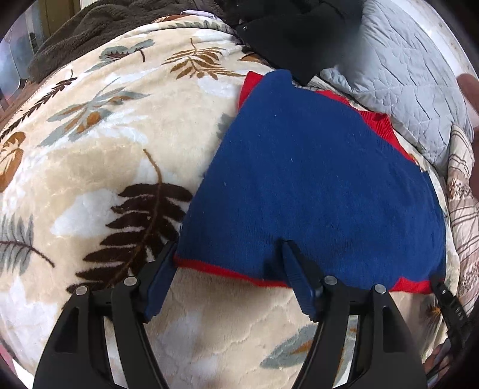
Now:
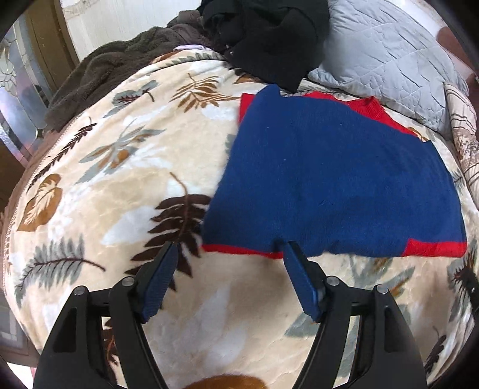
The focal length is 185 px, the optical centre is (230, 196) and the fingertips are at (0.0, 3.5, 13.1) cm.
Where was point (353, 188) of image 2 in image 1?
[361, 211]
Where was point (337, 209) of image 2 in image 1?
[342, 235]
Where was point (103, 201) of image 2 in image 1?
[57, 176]
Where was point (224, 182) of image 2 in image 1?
[210, 175]
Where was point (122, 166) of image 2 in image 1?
[88, 133]
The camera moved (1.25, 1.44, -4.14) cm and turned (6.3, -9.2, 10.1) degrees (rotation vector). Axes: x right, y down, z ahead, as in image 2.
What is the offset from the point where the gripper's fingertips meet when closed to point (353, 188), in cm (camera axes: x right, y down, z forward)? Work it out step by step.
In image 1: (361, 211)
Lens distortion: too large to triangulate
Depth ≈ 14.5 cm
Right of the camera ≈ 11.5 cm
Down from the camera ≈ -0.7 cm
From the fingertips = (right, down, depth) − fingertips = (11.5, -0.7, 14.5) − (0.0, 3.5, 13.1) = (11.5, -4.2, 1.4) cm
Would the fingertips close on that exact spot? no
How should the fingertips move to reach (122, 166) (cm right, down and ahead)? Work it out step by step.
In image 1: (88, 133)
Lens distortion: too large to triangulate
Depth ≈ 19.7 cm
Right of the camera ≈ -13.3 cm
Down from the camera ≈ -3.6 cm
From the fingertips = (right, down, depth) − fingertips = (-13.3, -3.6, 19.7) − (0.0, 3.5, 13.1) = (-13.3, -7.1, 6.6) cm
Would the fingertips close on that exact spot? no
